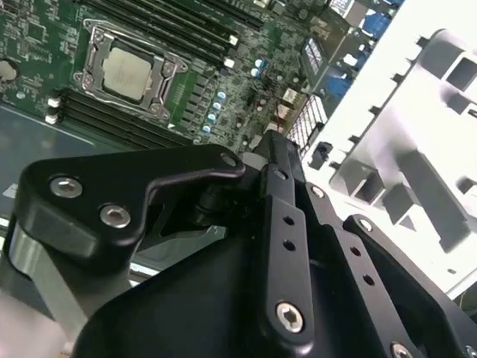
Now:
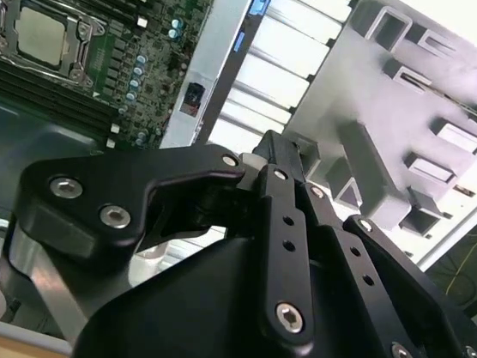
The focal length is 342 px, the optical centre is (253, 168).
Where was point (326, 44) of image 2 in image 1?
[393, 79]
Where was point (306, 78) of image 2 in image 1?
[370, 110]
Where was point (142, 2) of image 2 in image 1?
[233, 45]
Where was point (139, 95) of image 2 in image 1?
[213, 127]
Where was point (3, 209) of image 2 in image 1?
hidden
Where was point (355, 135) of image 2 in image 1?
[416, 163]
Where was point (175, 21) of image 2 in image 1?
[258, 61]
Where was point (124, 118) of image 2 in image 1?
hidden
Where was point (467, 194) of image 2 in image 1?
out of view
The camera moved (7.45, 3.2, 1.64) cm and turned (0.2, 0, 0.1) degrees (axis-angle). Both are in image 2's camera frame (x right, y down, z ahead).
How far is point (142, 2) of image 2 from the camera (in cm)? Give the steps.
Match in image 1: (233, 45)
Lens distortion: small
With the camera's turn undone = (233, 45) rotated by (-0.2, 0, -0.1) degrees = (233, 46)
Shift in x = 233 - 142 = 91 px
Pixels from centre = 233 - 253 = -20 px
Depth = (focal length * move right - pixels from centre * move ahead) / shift = (342 * 7.45 - (-20) * 1.64) / 91 = (2547.9 - (-32.8)) / 91 = 2580.7 / 91 = 28.4 cm
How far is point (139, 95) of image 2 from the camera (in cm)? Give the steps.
Match in image 1: (213, 127)
Lens distortion: small
With the camera's turn undone = (213, 127) rotated by (-0.2, 0, -0.1) degrees = (213, 128)
Shift in x = 213 - 139 = 74 px
Pixels from centre = 213 - 253 = -40 px
Depth = (focal length * move right - pixels from centre * move ahead) / shift = (342 * 7.45 - (-40) * 1.64) / 74 = (2547.9 - (-65.6)) / 74 = 2613.5 / 74 = 35.3 cm
